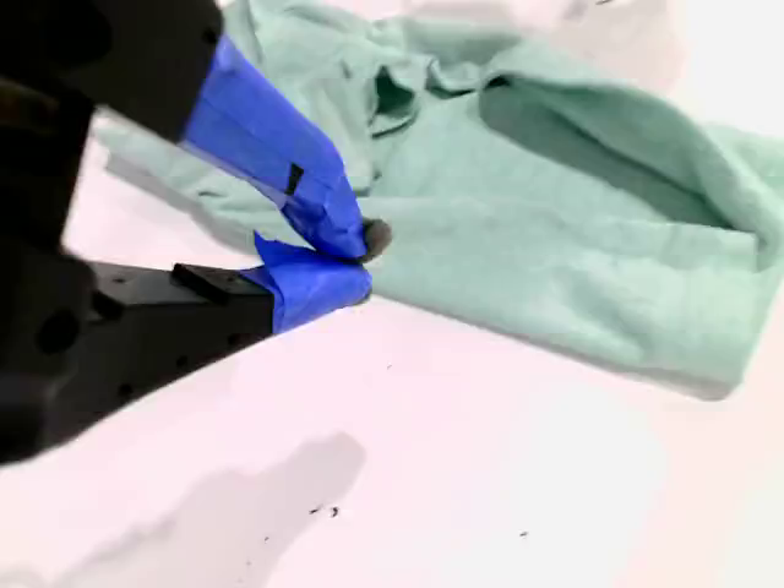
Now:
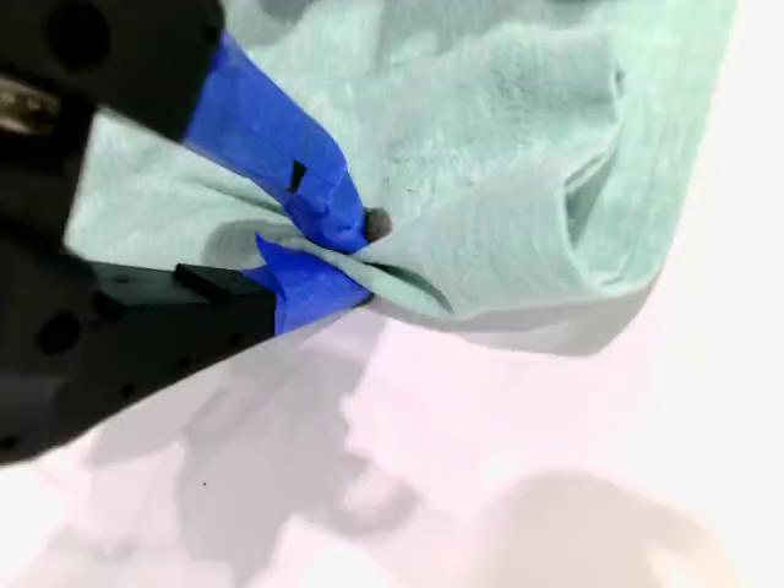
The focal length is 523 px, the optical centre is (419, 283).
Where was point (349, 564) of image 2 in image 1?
[527, 492]
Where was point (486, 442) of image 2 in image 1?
[639, 422]
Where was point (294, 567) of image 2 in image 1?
[479, 491]
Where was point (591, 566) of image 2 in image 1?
[711, 506]
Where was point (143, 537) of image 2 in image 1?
[335, 458]
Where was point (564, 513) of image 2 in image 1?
[692, 472]
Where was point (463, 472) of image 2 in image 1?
[621, 439]
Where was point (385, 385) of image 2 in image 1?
[561, 374]
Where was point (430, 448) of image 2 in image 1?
[596, 420]
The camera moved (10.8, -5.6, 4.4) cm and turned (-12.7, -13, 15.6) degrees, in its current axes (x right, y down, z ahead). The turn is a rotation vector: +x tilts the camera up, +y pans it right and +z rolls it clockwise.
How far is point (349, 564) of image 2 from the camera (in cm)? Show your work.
Match in image 1: (527, 492)
Lens distortion: too large to triangulate
Estimated depth ≈ 13.2 cm
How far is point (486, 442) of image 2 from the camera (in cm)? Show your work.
Match in image 1: (639, 422)
Lens distortion: too large to triangulate
Estimated depth ≈ 12.6 cm
